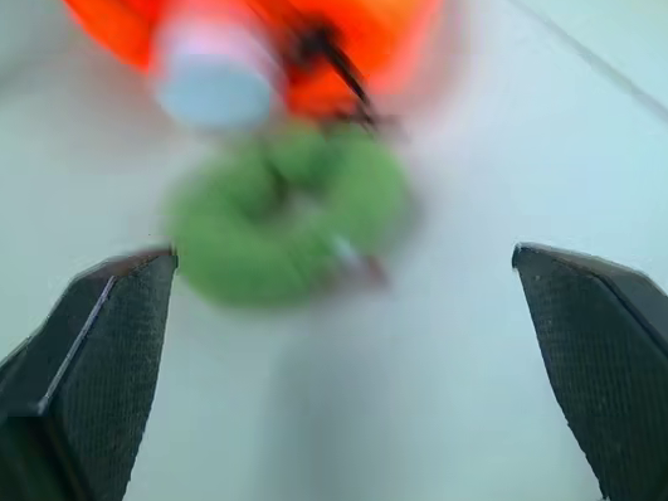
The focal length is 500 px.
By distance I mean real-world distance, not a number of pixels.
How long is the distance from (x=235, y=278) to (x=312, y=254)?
2.3 centimetres

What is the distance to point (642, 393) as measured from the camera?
2.67 inches

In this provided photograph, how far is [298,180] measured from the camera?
0.15 metres

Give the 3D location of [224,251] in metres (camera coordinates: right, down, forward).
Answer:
(-0.031, 0.000, 0.141)

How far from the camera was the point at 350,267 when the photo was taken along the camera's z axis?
15.3cm

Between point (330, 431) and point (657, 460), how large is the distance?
0.08 meters

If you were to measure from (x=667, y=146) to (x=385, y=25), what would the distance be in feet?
0.38

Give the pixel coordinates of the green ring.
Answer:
[284,217]

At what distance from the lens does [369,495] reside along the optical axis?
12.2 centimetres

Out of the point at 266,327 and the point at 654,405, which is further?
the point at 266,327

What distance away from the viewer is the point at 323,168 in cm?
14.9

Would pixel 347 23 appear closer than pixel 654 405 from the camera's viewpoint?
No

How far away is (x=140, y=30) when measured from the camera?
0.556 feet

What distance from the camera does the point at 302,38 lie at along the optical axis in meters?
0.17

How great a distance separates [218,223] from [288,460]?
6.7 centimetres

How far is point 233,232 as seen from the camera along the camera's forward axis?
0.14m

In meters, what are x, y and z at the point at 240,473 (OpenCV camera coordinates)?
(-0.023, 0.054, 0.120)

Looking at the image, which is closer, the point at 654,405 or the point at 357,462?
the point at 654,405
